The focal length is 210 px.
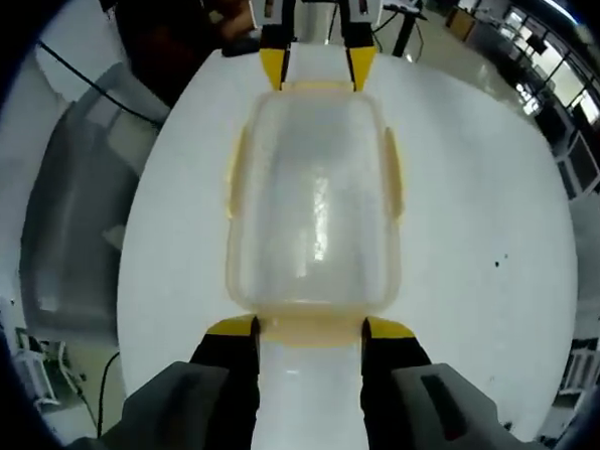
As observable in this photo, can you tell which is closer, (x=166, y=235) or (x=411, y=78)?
(x=166, y=235)

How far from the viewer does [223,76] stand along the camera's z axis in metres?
0.339

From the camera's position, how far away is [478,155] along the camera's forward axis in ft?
0.939

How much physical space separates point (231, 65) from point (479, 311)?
0.644 meters

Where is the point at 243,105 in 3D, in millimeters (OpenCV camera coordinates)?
(-96, -200, 308)

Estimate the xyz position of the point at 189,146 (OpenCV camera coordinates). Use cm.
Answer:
(-17.3, -12.2, 28.5)

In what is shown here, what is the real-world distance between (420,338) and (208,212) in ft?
1.020

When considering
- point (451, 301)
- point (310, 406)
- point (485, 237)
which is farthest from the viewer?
point (485, 237)

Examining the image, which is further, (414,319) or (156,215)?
(156,215)

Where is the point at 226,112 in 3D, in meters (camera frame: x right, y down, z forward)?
(-0.124, -0.186, 0.304)

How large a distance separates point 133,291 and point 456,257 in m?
0.455

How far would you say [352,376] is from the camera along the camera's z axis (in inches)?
7.77

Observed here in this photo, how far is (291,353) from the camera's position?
207 mm

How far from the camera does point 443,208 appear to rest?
25.4cm

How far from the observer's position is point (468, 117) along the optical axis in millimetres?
318

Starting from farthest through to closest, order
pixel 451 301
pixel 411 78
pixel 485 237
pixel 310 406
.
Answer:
pixel 411 78, pixel 485 237, pixel 451 301, pixel 310 406

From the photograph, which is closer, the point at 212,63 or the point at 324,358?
the point at 324,358

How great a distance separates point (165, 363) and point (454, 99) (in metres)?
0.733

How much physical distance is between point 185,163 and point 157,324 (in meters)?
0.231

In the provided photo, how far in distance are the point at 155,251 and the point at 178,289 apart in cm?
6.5

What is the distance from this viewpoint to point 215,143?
285 millimetres

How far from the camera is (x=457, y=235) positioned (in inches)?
9.57

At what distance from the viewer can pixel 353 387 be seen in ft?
0.632
